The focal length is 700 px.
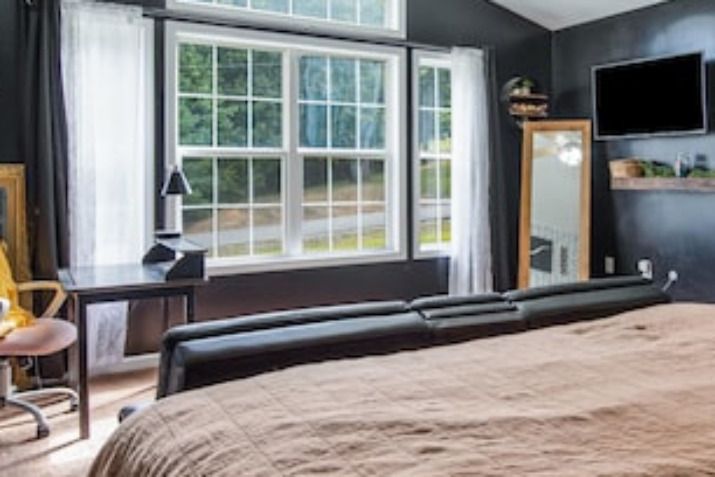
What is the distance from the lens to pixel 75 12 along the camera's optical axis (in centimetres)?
409

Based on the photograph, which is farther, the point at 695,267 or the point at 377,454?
the point at 695,267

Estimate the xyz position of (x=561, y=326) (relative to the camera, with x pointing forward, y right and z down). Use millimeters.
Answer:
(2335, 695, 292)

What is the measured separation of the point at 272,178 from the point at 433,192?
4.12 ft

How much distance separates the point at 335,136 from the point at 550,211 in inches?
70.9

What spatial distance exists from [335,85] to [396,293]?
5.20 ft

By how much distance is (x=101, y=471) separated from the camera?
1622mm

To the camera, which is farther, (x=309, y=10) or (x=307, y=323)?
(x=309, y=10)

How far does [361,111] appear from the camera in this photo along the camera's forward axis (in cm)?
508

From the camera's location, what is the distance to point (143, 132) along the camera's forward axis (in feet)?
14.2

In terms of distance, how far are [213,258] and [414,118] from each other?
5.67 feet

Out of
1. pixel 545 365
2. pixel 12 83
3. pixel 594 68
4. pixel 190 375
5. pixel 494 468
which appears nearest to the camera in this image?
pixel 494 468

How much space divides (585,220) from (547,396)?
13.0 feet

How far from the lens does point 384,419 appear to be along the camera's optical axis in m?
1.36

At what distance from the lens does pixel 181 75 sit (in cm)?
453

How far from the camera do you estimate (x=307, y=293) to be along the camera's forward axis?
196 inches

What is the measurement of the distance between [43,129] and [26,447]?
1.65 meters

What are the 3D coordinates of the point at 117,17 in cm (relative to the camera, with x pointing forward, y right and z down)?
(420, -137, -130)

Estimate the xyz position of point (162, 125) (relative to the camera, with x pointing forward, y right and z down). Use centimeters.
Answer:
(444, -117, -71)

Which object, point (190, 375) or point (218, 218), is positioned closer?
point (190, 375)

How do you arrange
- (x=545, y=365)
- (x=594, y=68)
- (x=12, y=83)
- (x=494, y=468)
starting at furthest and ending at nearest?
(x=594, y=68) > (x=12, y=83) > (x=545, y=365) > (x=494, y=468)

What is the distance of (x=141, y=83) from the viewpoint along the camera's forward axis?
4.32m

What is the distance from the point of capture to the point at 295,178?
4918mm
